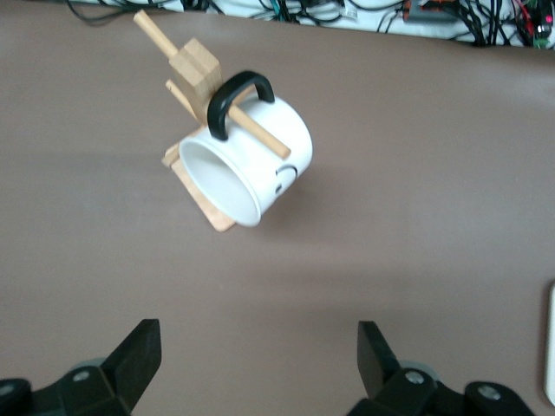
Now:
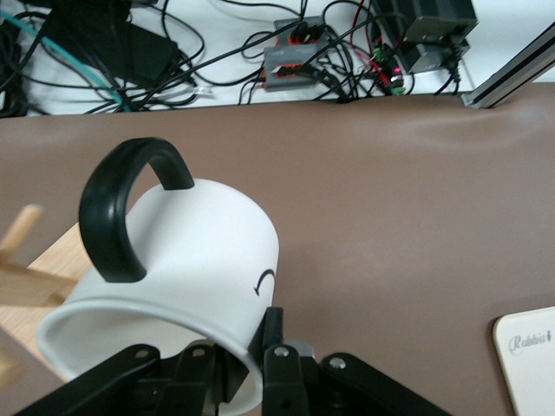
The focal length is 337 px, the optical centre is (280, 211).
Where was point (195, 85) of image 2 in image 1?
[342, 5]
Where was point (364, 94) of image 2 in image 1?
[502, 41]
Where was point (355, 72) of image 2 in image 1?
[501, 16]
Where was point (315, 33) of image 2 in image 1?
out of view
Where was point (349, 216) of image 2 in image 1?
[450, 155]
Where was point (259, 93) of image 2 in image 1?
[398, 23]
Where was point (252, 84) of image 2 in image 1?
[395, 13]
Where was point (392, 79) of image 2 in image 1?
[539, 29]
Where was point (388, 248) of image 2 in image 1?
[478, 192]
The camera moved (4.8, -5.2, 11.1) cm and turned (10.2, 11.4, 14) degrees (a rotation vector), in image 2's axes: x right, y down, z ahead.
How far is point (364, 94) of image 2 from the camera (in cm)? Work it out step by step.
Same point in image 1: (502, 41)
Lens distortion: small
Corrected for the turn = (502, 41) rotated by (-10.2, -11.4, -14) degrees = (372, 89)
Shift in x = 372 - 364 = 8 px, too small to triangulate
Depth ≈ 61.9 cm
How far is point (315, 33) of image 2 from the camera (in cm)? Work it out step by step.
Same point in image 1: out of view, so can't triangulate
Depth ≈ 58.2 cm
